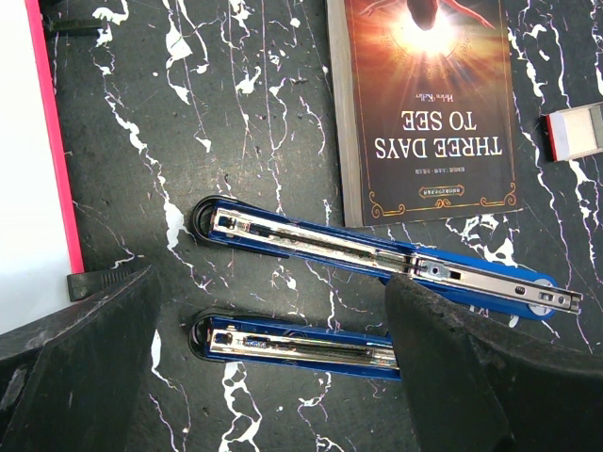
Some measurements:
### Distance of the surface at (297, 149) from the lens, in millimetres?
Approximately 270 mm.

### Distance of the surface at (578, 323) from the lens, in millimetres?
Approximately 347 mm.

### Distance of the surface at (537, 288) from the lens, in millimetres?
Approximately 298 mm.

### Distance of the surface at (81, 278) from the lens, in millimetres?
Approximately 184 mm.

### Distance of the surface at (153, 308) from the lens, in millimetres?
Approximately 140 mm.

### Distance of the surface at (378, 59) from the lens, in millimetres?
Approximately 272 mm.

